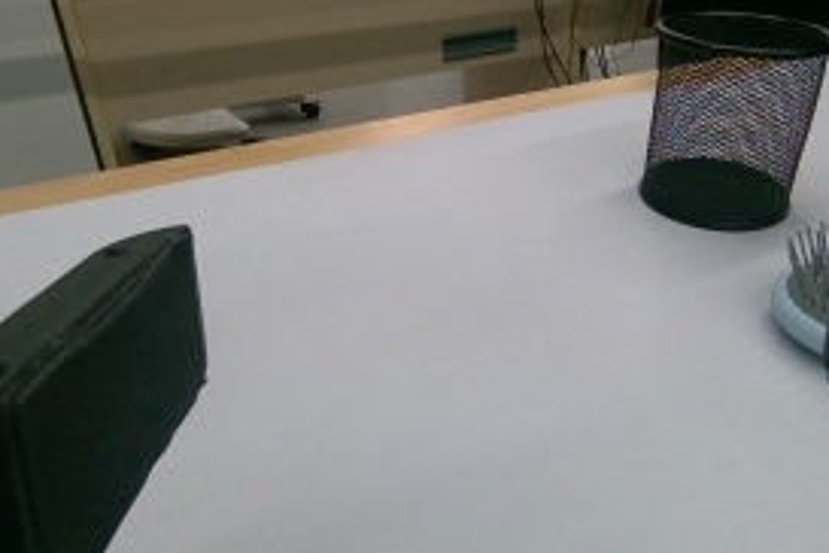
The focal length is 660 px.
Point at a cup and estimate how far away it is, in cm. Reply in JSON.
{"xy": [742, 62], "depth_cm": 30.9}
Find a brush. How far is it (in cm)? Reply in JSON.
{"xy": [803, 296], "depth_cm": 28.1}
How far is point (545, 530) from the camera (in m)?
0.197
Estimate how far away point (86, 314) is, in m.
0.068
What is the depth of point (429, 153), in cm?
45.4
